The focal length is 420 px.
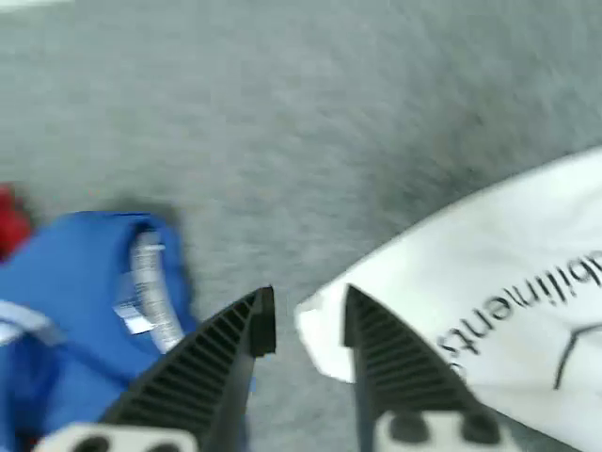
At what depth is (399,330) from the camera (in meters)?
0.106

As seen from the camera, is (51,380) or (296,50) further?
(296,50)

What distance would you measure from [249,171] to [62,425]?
199mm

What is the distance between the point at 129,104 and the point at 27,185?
100mm

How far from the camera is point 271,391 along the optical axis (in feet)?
0.869

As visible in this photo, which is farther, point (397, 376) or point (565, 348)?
point (565, 348)

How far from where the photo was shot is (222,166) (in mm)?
304

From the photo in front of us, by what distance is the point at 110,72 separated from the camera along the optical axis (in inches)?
13.37

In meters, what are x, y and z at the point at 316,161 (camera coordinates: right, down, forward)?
(0.012, -0.045, 0.293)

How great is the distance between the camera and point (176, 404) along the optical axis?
85 mm

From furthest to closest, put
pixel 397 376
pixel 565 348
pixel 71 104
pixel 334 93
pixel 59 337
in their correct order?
pixel 71 104, pixel 334 93, pixel 59 337, pixel 565 348, pixel 397 376

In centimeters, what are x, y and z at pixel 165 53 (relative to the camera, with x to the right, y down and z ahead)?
(-10.6, -13.6, 33.5)

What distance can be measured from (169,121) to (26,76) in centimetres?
14.1

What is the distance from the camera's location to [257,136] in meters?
0.305

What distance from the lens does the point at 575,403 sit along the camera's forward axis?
22.9cm

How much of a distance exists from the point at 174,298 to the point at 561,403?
0.761 feet

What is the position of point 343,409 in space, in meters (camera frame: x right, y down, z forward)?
(0.027, 0.110, 0.256)

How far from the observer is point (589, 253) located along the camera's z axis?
245mm

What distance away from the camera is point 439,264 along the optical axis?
259mm

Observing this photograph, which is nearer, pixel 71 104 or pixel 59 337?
pixel 59 337

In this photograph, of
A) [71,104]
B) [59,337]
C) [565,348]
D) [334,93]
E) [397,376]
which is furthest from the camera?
[71,104]

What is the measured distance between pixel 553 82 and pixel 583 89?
19 mm

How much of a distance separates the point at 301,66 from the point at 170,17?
12.0 centimetres
